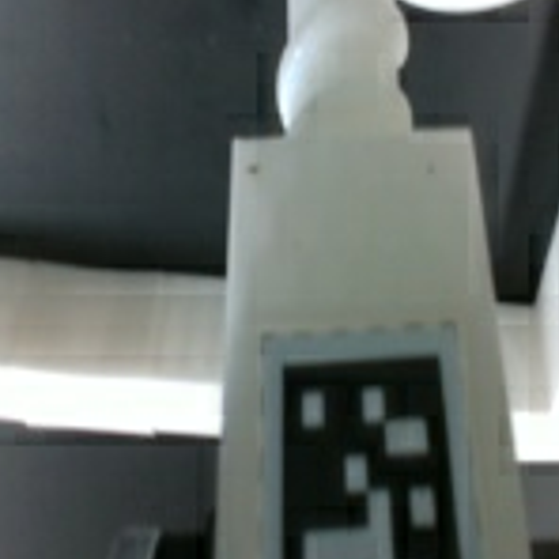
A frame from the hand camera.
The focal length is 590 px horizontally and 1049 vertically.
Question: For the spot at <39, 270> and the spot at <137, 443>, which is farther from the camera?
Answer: The spot at <137, 443>.

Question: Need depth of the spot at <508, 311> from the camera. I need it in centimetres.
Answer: 23.7 centimetres.

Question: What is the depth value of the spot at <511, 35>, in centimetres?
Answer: 18.5 centimetres.

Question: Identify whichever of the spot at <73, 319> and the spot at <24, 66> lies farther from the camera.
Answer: The spot at <73, 319>.

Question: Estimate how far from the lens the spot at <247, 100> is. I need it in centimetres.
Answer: 20.6 centimetres.

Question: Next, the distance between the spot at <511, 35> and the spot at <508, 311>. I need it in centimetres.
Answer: 7.5 centimetres.

